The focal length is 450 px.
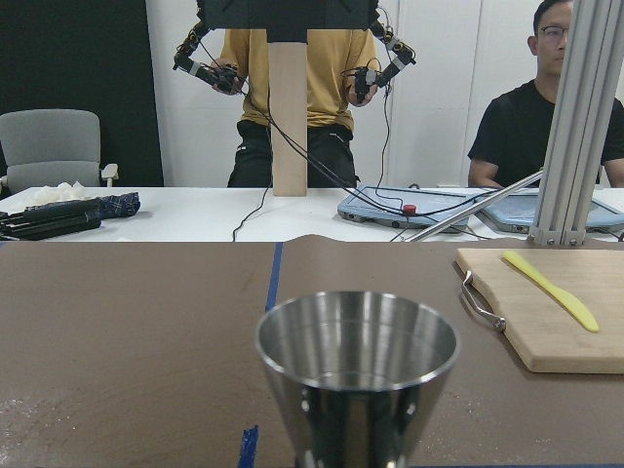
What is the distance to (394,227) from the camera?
1.011m

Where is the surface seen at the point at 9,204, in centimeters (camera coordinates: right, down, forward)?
(-78.1, -8.3, 116.3)

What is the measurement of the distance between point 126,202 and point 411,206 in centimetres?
66.2

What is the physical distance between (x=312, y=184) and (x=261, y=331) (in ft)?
4.027

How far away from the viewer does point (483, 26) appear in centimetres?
230.7

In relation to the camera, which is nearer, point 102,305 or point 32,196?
point 102,305

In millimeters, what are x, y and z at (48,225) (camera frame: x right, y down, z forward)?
(-543, -22, 931)

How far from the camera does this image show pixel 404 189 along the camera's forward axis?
1.195m

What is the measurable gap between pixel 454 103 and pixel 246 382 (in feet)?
7.797

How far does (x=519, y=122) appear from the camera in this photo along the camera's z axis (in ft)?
5.018

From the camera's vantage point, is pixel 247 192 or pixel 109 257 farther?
pixel 247 192

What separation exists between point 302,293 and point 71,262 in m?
0.316

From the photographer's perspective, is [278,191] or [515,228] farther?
[278,191]

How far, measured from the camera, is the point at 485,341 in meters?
0.427

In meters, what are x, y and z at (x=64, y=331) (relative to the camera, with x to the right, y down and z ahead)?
(-0.242, 0.093, 0.443)

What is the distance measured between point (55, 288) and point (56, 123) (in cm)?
194.9

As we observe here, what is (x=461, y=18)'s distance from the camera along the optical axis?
2289mm

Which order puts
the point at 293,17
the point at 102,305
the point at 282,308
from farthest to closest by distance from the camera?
the point at 293,17 → the point at 102,305 → the point at 282,308

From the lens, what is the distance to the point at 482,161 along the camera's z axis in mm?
1596

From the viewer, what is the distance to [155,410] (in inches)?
13.47

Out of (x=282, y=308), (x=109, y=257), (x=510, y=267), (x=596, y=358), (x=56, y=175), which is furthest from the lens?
(x=56, y=175)

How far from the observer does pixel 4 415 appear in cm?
33.7

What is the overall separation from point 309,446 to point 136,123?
2.343 m
